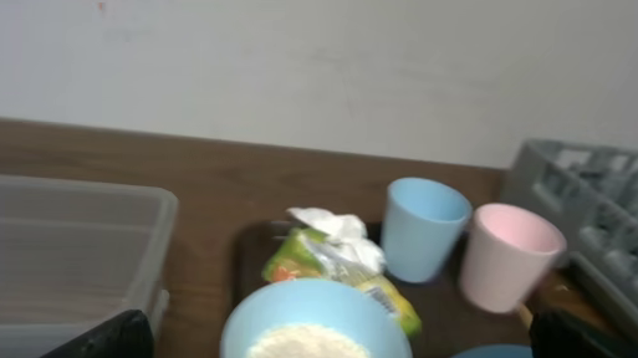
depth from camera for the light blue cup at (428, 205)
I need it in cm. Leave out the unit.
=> 40.0
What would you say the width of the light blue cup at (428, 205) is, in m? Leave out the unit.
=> 0.068
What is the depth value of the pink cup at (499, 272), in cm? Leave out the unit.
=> 34.7
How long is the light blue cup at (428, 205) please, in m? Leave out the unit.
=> 0.099
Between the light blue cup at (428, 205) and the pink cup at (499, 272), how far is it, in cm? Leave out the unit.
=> 9.2
